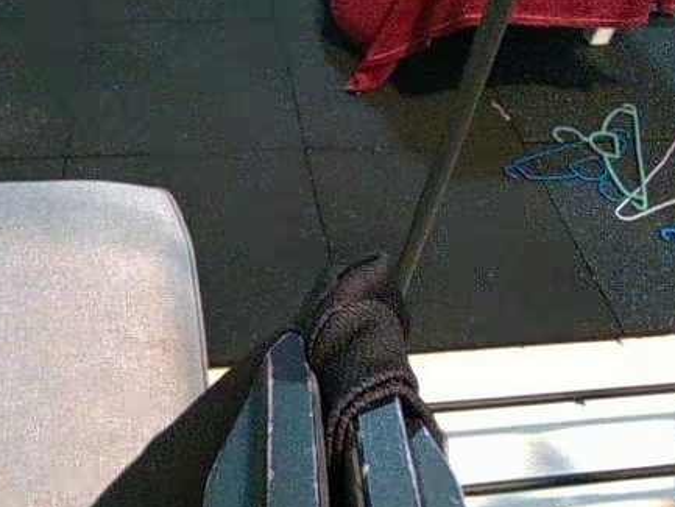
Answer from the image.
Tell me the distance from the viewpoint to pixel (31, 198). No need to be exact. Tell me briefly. It's about 0.61 m away.
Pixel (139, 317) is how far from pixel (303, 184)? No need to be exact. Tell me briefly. Approximately 0.66 m.
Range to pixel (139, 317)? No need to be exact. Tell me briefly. That's 0.54 m.
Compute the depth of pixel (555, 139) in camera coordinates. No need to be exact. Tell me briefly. Approximately 1.36 m.
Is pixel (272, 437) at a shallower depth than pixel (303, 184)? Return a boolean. true
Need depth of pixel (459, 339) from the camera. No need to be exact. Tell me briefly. The camera is 1.02 m from pixel (459, 339).
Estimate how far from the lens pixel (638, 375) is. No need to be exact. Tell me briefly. Estimated at 1.05 m.
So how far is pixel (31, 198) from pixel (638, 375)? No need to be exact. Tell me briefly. 0.93 m or so.
